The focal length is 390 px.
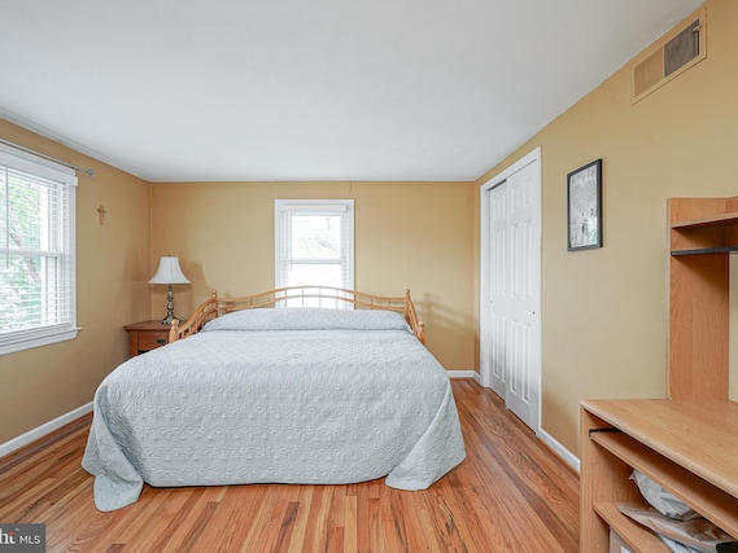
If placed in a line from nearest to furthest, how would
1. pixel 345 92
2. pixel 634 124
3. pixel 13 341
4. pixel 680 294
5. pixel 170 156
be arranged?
pixel 680 294 < pixel 634 124 < pixel 345 92 < pixel 13 341 < pixel 170 156

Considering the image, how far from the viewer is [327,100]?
7.77 feet

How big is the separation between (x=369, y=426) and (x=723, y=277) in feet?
5.75

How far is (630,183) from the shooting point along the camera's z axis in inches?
77.0

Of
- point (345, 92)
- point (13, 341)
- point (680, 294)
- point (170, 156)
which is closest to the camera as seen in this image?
point (680, 294)

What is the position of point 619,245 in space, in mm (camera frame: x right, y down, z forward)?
(1317, -164, 2036)

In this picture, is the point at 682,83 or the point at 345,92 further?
the point at 345,92

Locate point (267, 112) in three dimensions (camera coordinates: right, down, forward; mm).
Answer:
(-658, -1074, 2537)

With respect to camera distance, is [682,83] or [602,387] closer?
[682,83]

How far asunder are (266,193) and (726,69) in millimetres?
3843

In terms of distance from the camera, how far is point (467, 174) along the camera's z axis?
4123 millimetres

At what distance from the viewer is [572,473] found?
2374mm

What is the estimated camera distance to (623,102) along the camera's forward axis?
79.1 inches

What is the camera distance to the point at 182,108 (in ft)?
8.15

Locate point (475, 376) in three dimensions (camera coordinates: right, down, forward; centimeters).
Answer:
(121, 113, 439)

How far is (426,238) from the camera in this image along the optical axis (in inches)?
173

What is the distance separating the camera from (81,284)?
3.34 m

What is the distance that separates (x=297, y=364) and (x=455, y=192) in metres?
2.92

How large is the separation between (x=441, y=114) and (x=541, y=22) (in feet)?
3.24

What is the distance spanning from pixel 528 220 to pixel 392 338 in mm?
1448

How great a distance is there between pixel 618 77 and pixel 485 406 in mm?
2715

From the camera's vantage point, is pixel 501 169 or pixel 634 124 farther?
pixel 501 169

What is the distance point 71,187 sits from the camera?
3.21 m
